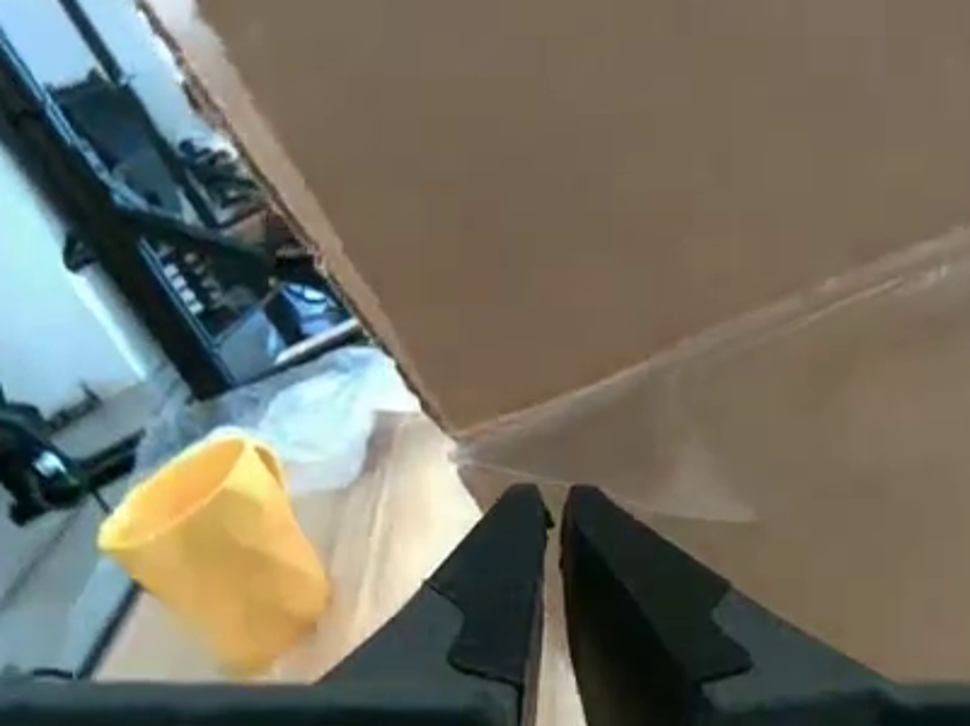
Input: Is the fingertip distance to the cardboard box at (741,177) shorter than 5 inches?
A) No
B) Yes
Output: B) Yes
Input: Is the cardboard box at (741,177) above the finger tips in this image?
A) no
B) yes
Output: B) yes
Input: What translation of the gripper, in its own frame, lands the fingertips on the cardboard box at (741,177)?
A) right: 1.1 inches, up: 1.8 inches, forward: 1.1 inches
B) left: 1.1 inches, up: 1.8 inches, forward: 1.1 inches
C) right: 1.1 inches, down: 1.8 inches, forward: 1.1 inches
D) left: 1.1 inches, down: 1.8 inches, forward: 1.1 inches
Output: A) right: 1.1 inches, up: 1.8 inches, forward: 1.1 inches
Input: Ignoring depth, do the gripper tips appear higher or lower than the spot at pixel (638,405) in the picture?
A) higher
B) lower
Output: B) lower
